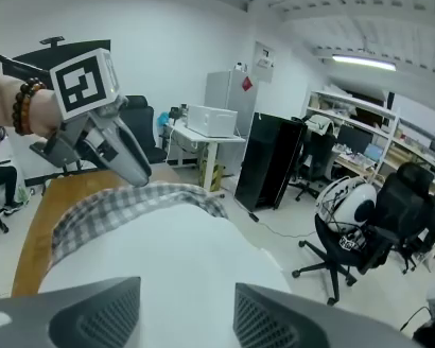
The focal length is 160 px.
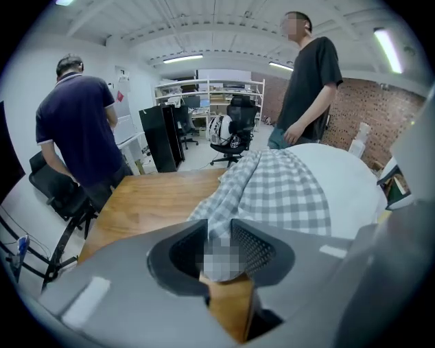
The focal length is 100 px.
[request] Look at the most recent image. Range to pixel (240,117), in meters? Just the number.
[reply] 1.44
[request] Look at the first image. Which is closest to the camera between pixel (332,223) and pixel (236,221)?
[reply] pixel (332,223)
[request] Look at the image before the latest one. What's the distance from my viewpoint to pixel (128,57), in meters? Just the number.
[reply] 1.58
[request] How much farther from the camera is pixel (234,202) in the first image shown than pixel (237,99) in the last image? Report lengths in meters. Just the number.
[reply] 0.55
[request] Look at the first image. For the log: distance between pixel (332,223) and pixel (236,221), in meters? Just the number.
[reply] 0.87
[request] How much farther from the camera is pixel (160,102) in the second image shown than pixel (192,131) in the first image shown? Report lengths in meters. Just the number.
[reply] 1.23
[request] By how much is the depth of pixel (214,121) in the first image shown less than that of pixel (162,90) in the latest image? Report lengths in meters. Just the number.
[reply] 1.33
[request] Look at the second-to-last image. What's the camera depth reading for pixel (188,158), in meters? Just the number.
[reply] 2.55
